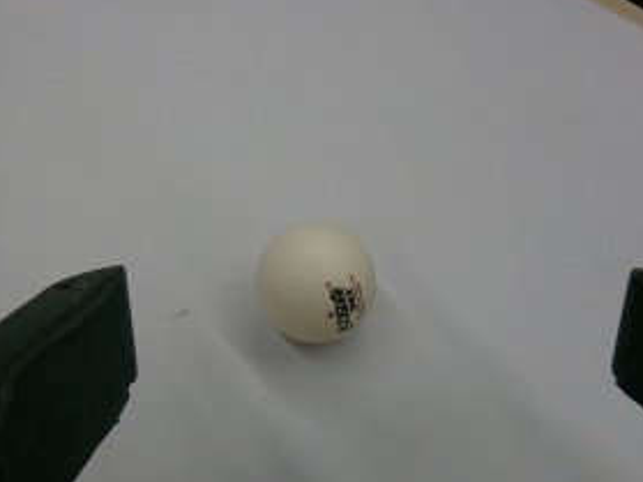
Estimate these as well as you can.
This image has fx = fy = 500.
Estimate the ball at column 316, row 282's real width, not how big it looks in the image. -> 3.7 centimetres
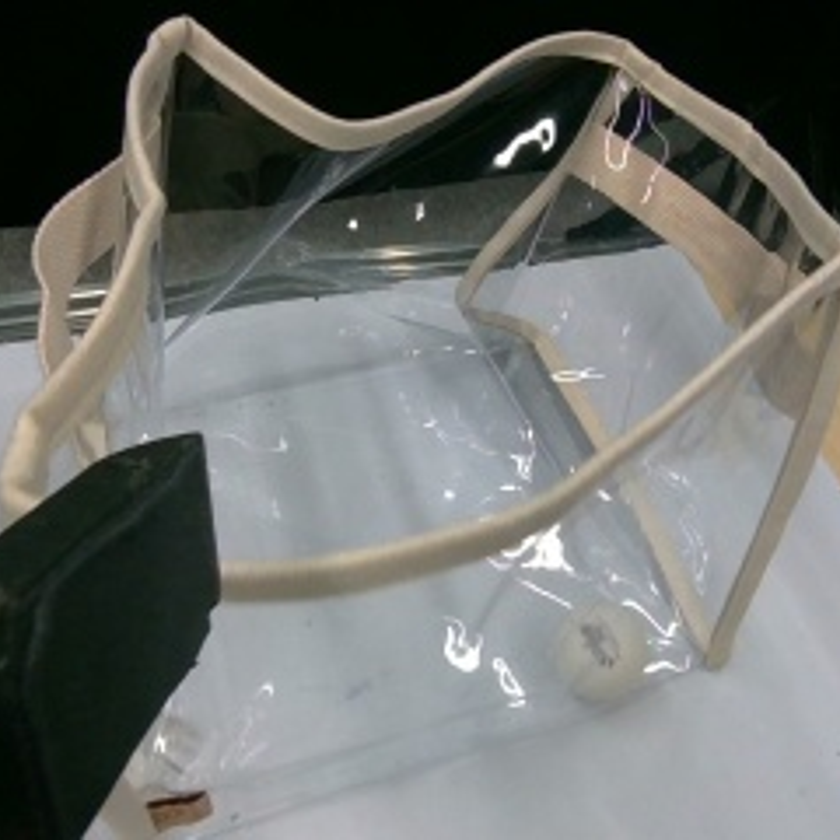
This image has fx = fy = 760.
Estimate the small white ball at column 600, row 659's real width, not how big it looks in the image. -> 4.1 centimetres
